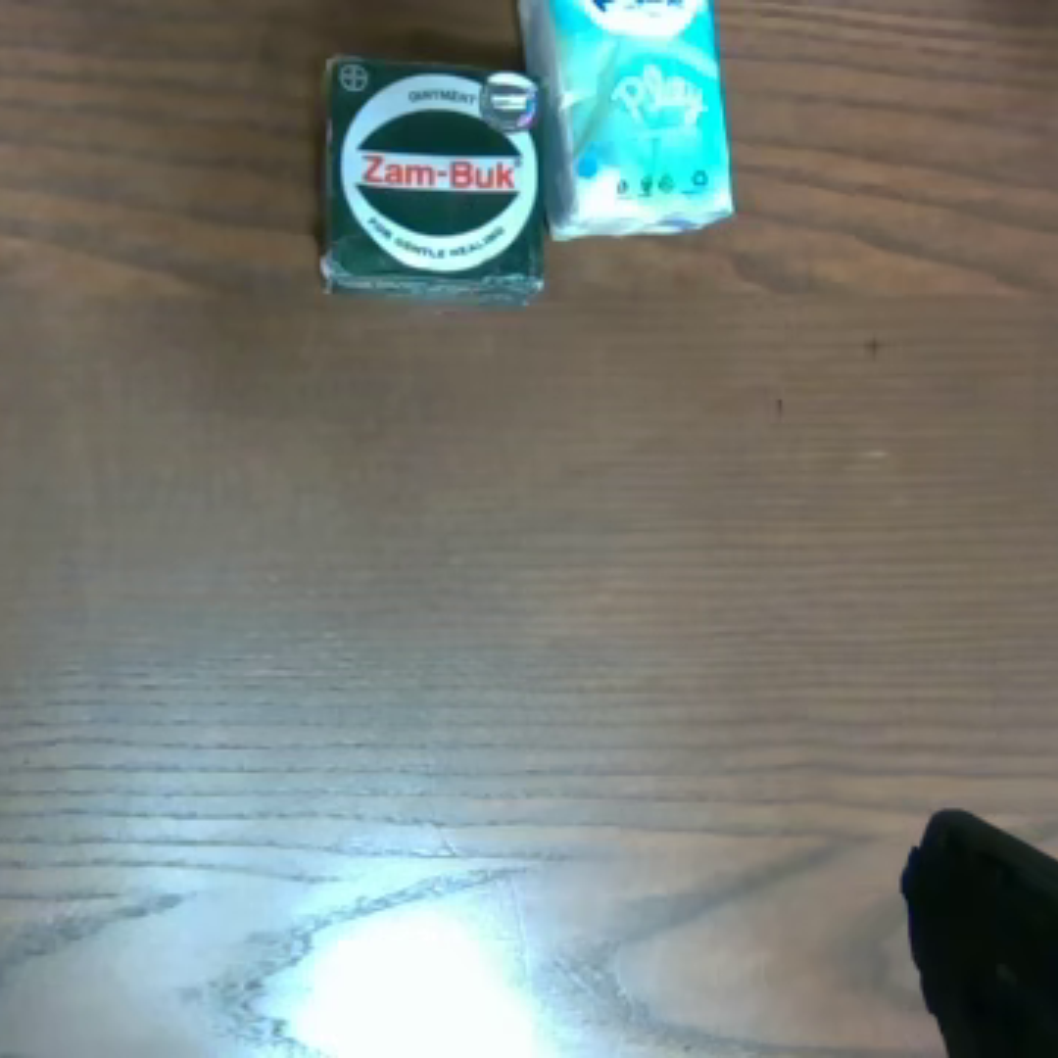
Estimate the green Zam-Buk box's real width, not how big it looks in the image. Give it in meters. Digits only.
0.059

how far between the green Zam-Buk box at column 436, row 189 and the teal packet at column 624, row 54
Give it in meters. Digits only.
0.065

